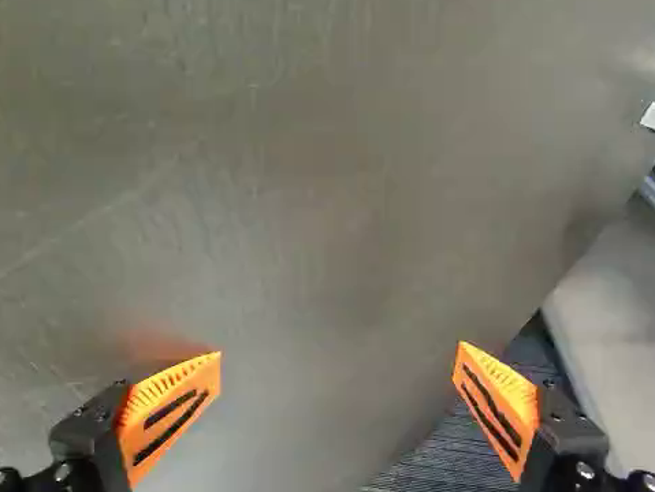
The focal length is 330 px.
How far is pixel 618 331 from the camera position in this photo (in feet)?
3.238

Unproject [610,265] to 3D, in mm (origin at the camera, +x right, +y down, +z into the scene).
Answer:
(947, 67, 1083)

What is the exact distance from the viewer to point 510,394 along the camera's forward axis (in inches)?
5.03

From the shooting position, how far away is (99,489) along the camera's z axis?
0.095 m

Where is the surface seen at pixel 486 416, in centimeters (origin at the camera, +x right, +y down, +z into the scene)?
(7.1, 7.6, 13.9)

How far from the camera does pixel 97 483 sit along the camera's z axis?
9.6cm

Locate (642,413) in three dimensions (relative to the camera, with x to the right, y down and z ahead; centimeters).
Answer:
(86.6, 45.9, 84.1)

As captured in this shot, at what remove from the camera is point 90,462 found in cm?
9.7

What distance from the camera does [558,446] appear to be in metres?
0.102

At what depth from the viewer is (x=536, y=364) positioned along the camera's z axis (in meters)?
1.151

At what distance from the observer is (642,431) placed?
0.826 meters

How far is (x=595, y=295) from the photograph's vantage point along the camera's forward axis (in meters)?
1.113
